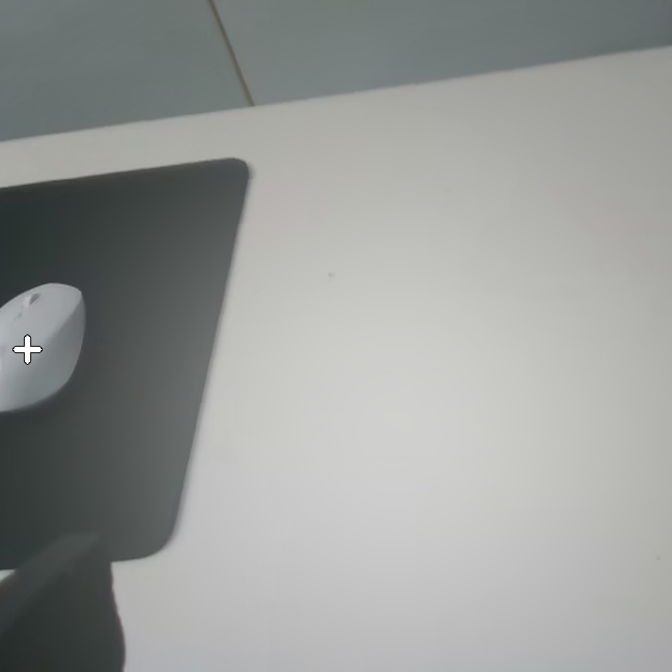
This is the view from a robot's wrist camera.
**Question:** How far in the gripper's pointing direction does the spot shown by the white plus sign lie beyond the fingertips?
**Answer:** The spot shown by the white plus sign: 36.0 centimetres.

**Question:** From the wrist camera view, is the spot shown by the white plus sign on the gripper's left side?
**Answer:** yep

